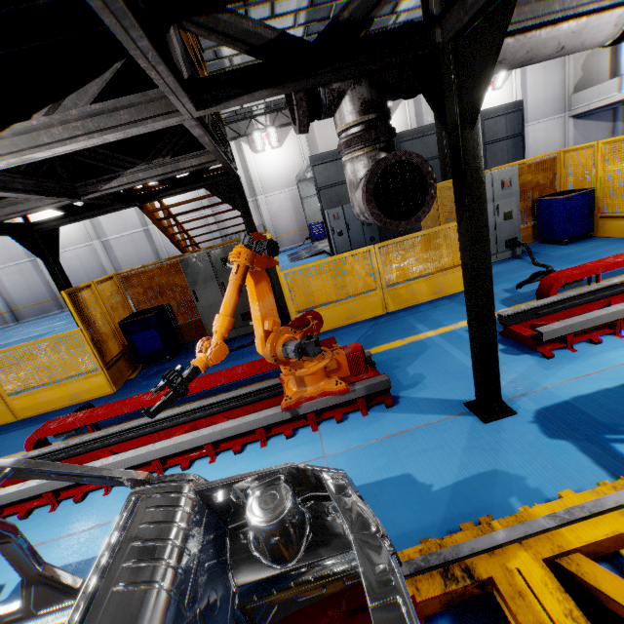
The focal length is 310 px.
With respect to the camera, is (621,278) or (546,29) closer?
(546,29)

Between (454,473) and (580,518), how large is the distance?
0.93m

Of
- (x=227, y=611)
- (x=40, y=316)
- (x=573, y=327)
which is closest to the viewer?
(x=227, y=611)

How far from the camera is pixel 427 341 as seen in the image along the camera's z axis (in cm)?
517

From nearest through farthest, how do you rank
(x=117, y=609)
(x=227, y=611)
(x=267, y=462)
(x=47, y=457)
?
(x=117, y=609) → (x=227, y=611) → (x=267, y=462) → (x=47, y=457)

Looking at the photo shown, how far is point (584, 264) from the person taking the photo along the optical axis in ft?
16.2

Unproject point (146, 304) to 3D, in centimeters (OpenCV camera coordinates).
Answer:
(-428, -19, 809)

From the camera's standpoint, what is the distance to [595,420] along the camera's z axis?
9.72 ft

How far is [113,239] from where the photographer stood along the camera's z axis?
22.3 meters

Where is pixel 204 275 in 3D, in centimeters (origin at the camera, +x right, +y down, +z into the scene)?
(-252, -86, 730)

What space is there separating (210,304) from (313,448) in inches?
195

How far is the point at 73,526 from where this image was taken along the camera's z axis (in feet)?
11.1

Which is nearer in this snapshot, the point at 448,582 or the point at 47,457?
the point at 448,582

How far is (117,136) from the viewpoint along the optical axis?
7.68 ft

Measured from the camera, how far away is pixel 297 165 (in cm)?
2242

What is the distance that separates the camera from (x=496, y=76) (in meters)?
21.8

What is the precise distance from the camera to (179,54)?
7.20 ft

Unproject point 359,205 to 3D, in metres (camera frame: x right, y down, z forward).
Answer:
(0.43, -0.96, 2.80)

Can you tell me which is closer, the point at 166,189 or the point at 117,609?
the point at 117,609

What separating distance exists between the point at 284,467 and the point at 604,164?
991cm

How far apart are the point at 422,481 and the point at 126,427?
152 inches

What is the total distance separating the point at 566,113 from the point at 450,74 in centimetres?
3087

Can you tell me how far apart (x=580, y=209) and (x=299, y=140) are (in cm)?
1853
